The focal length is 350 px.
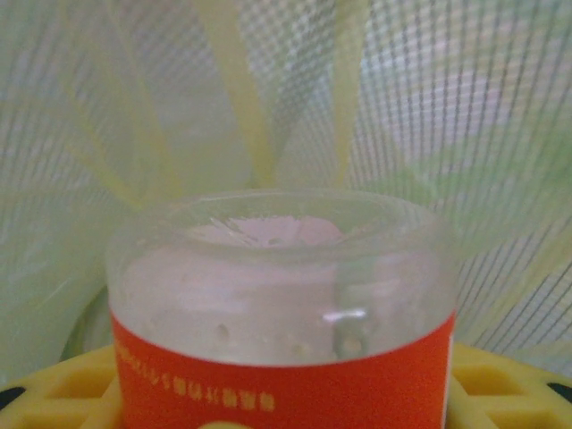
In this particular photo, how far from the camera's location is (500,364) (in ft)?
0.227

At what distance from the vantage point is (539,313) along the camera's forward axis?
0.122 m

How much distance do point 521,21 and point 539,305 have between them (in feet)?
0.307

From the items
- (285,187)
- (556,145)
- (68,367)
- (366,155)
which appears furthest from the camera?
(285,187)

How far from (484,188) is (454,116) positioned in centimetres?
2.9

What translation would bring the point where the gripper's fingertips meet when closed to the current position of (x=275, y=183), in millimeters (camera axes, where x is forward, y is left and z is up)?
(76, 3, 51)

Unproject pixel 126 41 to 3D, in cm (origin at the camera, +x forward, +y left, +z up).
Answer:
(8.1, 3.6, 4.1)

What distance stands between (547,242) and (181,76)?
0.122 meters

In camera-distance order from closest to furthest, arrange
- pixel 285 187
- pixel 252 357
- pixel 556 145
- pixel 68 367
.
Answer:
pixel 252 357 < pixel 68 367 < pixel 556 145 < pixel 285 187

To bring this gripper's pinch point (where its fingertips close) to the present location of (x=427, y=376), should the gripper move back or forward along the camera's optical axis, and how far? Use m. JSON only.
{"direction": "back", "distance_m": 0.034}

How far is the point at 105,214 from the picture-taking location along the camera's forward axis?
0.537 ft

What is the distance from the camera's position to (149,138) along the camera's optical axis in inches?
4.72

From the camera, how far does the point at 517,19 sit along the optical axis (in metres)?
0.076

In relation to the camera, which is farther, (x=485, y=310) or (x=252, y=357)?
(x=485, y=310)

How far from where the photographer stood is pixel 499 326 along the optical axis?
0.459 ft

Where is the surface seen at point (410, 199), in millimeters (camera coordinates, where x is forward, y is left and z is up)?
(141, -52, 6)

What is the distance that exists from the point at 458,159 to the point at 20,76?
12.4 centimetres

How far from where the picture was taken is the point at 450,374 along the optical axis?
0.065m

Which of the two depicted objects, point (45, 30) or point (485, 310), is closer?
point (45, 30)

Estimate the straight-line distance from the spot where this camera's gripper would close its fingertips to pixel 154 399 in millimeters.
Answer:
44

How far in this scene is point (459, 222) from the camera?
0.131m

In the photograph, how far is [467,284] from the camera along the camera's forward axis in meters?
0.143

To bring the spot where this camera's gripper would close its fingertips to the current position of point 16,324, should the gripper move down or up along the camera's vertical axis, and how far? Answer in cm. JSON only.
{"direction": "down", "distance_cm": 2.0}

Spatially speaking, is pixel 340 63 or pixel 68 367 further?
pixel 340 63

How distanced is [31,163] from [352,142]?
0.105 metres

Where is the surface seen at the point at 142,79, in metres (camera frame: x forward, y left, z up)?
(0.094, 0.037, 0.037)

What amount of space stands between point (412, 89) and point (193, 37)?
6.1 cm
